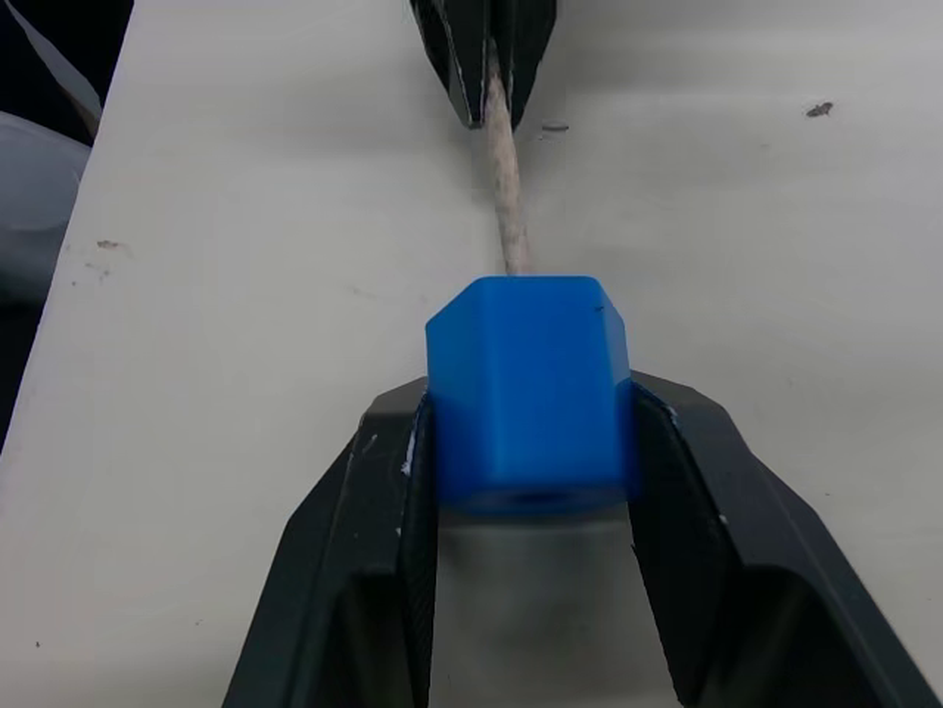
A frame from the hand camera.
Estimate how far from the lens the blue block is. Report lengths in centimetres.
That's 7 cm.
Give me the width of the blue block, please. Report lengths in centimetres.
Approximately 3 cm.
